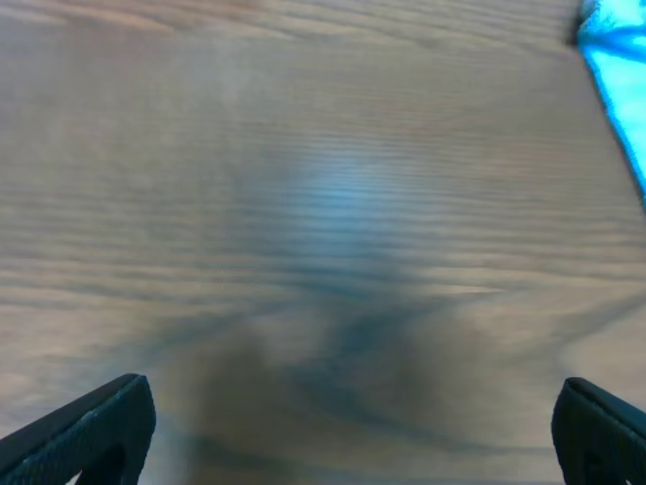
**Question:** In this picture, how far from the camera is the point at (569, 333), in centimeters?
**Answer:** 21.1 cm.

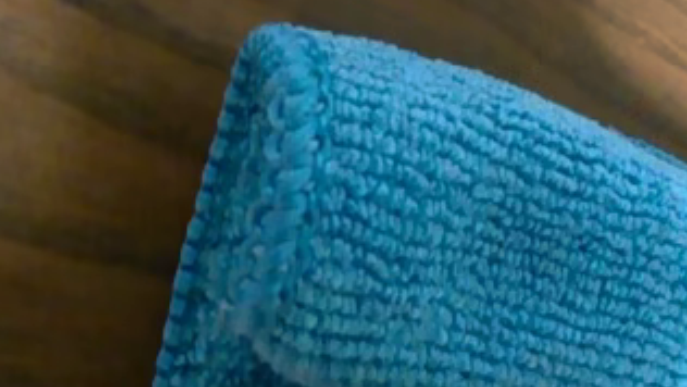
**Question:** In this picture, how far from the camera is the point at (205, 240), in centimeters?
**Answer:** 7.9 cm.

